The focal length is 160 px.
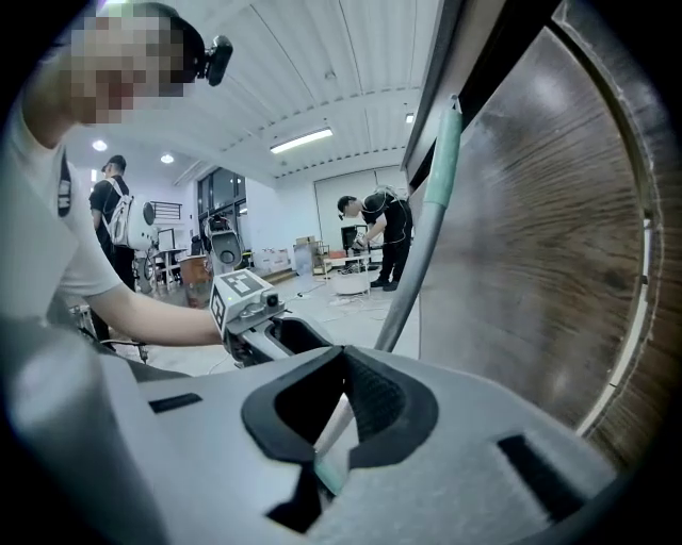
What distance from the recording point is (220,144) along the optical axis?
2224 mm

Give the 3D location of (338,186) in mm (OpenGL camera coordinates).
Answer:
(-180, 2295, -4263)

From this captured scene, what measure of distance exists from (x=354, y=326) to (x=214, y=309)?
102.7 centimetres

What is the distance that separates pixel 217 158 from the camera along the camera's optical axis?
237.6 centimetres

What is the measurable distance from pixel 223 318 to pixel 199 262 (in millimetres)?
2599

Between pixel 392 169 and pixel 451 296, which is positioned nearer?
pixel 451 296

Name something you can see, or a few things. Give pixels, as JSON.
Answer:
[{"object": "pole", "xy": [410, 286]}]

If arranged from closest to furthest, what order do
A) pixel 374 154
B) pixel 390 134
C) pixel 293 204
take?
pixel 390 134
pixel 374 154
pixel 293 204

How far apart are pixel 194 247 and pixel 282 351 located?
4563 mm

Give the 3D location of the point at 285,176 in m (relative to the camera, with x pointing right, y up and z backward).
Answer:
(-1.793, 2.784, -4.339)

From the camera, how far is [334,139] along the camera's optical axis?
299.5 cm

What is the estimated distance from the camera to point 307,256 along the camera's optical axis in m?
3.921

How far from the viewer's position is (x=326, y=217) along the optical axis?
14.745 feet

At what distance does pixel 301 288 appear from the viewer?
8.253 feet

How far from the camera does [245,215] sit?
517.7 centimetres

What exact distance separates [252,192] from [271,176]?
41.97 inches

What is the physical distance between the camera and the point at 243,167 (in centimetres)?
309.9

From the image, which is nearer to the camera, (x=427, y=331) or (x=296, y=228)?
(x=427, y=331)
